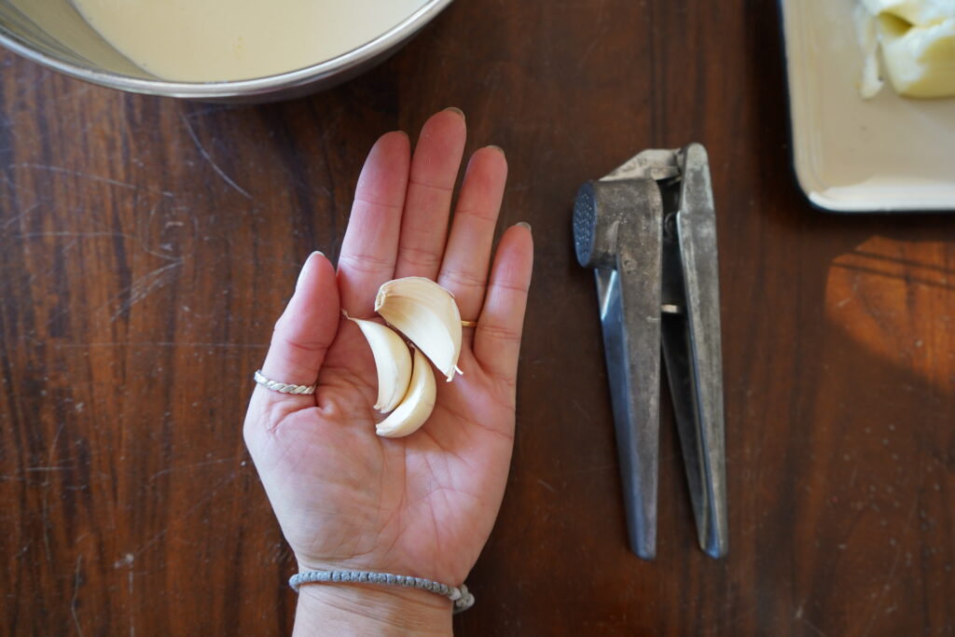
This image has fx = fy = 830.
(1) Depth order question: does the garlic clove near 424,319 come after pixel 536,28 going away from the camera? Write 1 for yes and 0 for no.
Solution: 0
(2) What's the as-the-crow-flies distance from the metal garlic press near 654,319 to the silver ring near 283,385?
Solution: roughly 14.1 centimetres
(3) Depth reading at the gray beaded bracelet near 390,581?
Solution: Looks like 28.9 centimetres.
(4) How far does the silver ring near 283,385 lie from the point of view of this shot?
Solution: Depth: 29.1 centimetres.
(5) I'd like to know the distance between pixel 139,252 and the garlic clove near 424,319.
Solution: Somewhere around 12.3 centimetres.
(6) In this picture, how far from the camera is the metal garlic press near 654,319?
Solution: 31.8 centimetres from the camera.
